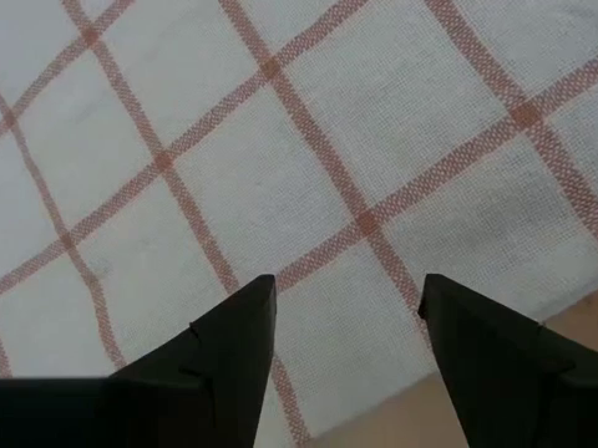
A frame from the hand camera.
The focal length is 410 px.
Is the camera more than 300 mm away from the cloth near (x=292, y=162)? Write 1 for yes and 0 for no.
0
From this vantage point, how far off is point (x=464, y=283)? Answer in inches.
~5 in
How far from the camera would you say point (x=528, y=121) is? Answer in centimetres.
~12 cm
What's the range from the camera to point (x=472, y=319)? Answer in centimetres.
~8 cm
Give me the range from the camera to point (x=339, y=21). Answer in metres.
~0.14 m
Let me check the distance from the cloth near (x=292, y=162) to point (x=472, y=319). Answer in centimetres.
~9 cm
